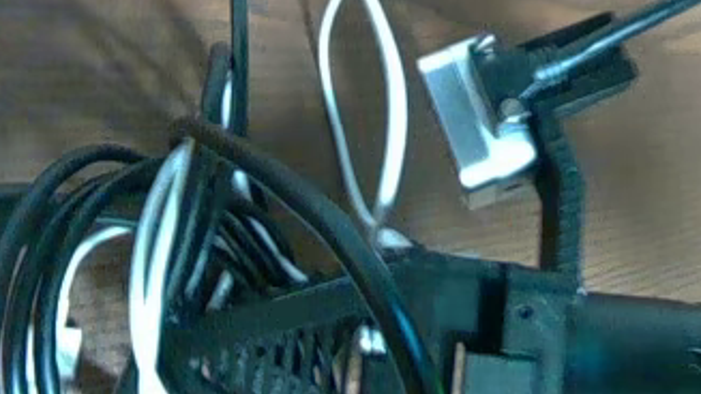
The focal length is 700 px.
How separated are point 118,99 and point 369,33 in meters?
0.102

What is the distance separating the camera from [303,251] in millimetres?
255

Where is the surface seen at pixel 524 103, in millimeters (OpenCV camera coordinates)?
(45, -24, 177)

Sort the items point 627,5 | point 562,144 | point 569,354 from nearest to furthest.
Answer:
point 569,354
point 562,144
point 627,5

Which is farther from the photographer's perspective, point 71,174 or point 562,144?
point 71,174

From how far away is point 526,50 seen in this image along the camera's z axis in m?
0.181

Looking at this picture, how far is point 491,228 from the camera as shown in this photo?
30.8 cm

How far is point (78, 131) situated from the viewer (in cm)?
22.1

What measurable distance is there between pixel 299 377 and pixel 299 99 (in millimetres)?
127

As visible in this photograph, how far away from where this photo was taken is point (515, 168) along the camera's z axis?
179 millimetres

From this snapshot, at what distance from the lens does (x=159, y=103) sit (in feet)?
0.771

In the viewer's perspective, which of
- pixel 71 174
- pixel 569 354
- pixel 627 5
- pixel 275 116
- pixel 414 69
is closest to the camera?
pixel 569 354

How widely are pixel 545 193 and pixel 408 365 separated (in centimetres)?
9.8

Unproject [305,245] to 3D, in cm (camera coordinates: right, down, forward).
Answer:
(-1.5, 1.8, 25.6)

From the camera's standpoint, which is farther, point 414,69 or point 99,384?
point 414,69

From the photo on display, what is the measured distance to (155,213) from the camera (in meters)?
0.182

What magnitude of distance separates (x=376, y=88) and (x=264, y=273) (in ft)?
0.353

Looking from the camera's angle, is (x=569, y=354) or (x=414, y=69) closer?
(x=569, y=354)

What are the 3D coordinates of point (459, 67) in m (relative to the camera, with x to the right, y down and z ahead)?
(0.029, -0.034, 0.183)

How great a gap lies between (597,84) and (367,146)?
0.111 metres

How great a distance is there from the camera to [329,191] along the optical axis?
265 mm

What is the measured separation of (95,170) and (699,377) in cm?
17.8

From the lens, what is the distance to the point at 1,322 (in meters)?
0.194
